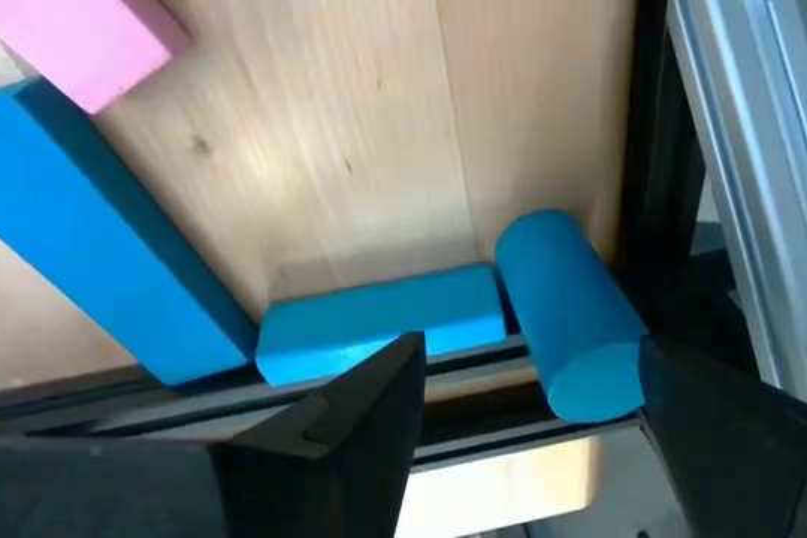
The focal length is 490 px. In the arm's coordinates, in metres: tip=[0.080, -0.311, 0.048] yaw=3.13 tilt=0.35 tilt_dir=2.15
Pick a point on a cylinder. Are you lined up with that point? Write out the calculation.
Cylinder: pixel (570, 313)
Going straight down, the gripper lands at: (469, 220)
Offset right in the image ≈ 0.018 m
Offset up in the image ≈ -0.003 m
Image right, in the arm's axes = (cos(yaw), sin(yaw)) = (cos(3.13), sin(3.13)) = (-1.000, 0.012)
Image up, in the arm's axes = (-sin(yaw), cos(yaw)) = (-0.012, -1.000)
Move = offset right * image right + offset up * image up = 0.018 * (-1.000, 0.012) + (-0.003) * (-0.012, -1.000) = (-0.018, 0.003) m
New position = tip + move = (0.080, -0.311) + (-0.018, 0.003) = (0.062, -0.308) m
Distance to move = sqrt((-0.018)^2 + 0.003^2) = 0.018 m
Lined up (within 0.02 m)? 0.018 < 0.02, so yes
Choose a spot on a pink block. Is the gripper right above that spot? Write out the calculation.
Pink block: pixel (123, 44)
Going straight down, the gripper lands at: (469, 220)
Offset right in the image ≈ -0.076 m
Offset up in the image ≈ 0.060 m
Image right, in the arm's axes = (cos(yaw), sin(yaw)) = (cos(3.13), sin(3.13)) = (-1.000, 0.012)
Image up, in the arm's axes = (-sin(yaw), cos(yaw)) = (-0.012, -1.000)
Move = offset right * image right + offset up * image up = -0.076 * (-1.000, 0.012) + 0.060 * (-0.012, -1.000) = (0.075, -0.061) m
New position = tip + move = (0.080, -0.311) + (0.075, -0.061) = (0.155, -0.372) m
Distance to move = sqrt(0.075^2 + (-0.061)^2) = 0.097 m
Lined up (within 0.02 m)? 0.097 >= 0.02, so no
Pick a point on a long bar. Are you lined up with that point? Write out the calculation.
Long bar: pixel (97, 238)
Going straight down, the gripper lands at: (469, 220)
Offset right in the image ≈ -0.100 m
Offset up in the image ≈ 0.015 m (measured in the arm's xy plane; from this camera angle, the point appears below the landing spot)
Image right, in the arm's axes = (cos(yaw), sin(yaw)) = (cos(3.13), sin(3.13)) = (-1.000, 0.012)
Image up, in the arm's axes = (-sin(yaw), cos(yaw)) = (-0.012, -1.000)
Move = offset right * image right + offset up * image up = -0.100 * (-1.000, 0.012) + 0.015 * (-0.012, -1.000) = (0.100, -0.016) m
New position = tip + move = (0.080, -0.311) + (0.100, -0.016) = (0.180, -0.327) m
Distance to move = sqrt(0.100^2 + (-0.016)^2) = 0.101 m
Lined up (within 0.02 m)? 0.101 >= 0.02, so no
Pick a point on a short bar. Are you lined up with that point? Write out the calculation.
Short bar: pixel (381, 317)
Going straight down, the gripper lands at: (469, 220)
Offset right in the image ≈ -0.032 m
Offset up in the image ≈ -0.023 m
Image right, in the arm's axes = (cos(yaw), sin(yaw)) = (cos(3.13), sin(3.13)) = (-1.000, 0.012)
Image up, in the arm's axes = (-sin(yaw), cos(yaw)) = (-0.012, -1.000)
Move = offset right * image right + offset up * image up = -0.032 * (-1.000, 0.012) + (-0.023) * (-0.012, -1.000) = (0.032, 0.023) m
New position = tip + move = (0.080, -0.311) + (0.032, 0.023) = (0.112, -0.288) m
Distance to move = sqrt(0.032^2 + 0.023^2) = 0.039 m
Lined up (within 0.02 m)? 0.039 >= 0.02, so no
